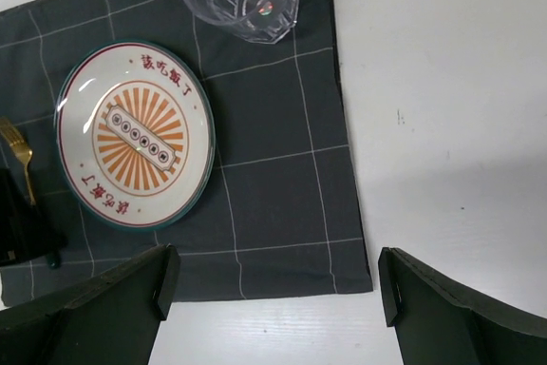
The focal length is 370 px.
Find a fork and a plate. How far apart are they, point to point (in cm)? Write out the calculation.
Fork: pixel (11, 134), depth ≈ 45.2 cm
Plate: pixel (136, 141), depth ≈ 41.0 cm
Offset across the image ≈ 17.3 cm
Depth offset = 45.2 − 41.0 = 4.2 cm
Total distance = √(offset across the image² + depth offset²) = √(17.3² + 4.2²) = 17.8 cm
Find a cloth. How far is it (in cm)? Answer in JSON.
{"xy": [271, 229], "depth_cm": 38.2}
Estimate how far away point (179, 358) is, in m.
0.441
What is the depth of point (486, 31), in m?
0.309
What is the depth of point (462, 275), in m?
0.342
